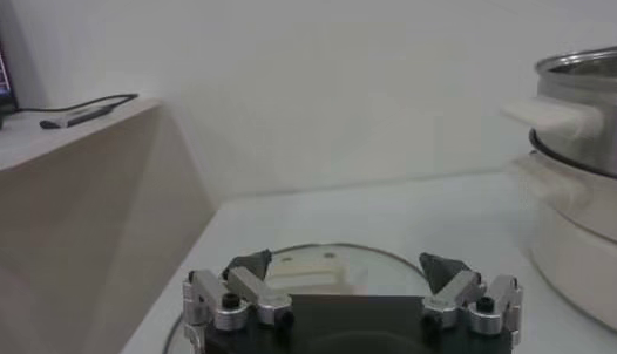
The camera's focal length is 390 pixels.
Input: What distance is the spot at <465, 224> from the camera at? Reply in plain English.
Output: The camera is separated from the spot at <465, 224> by 0.522 metres.
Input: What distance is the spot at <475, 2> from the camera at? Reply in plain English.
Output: The camera is separated from the spot at <475, 2> by 0.580 metres.
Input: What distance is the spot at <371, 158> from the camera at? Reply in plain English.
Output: The camera is separated from the spot at <371, 158> by 0.690 metres.
